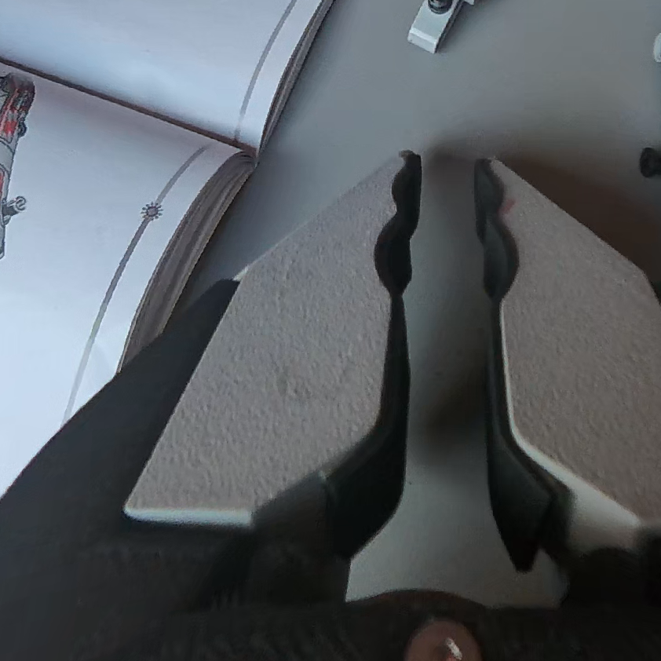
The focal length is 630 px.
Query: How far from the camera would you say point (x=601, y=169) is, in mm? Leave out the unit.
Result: 145
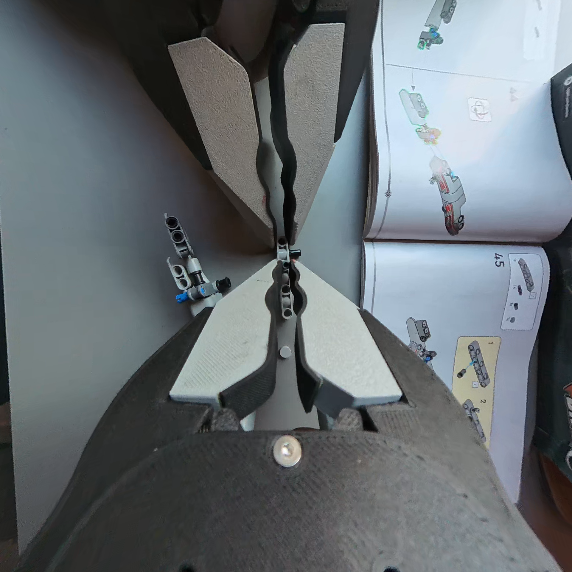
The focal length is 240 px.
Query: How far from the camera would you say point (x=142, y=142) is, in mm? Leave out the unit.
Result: 158
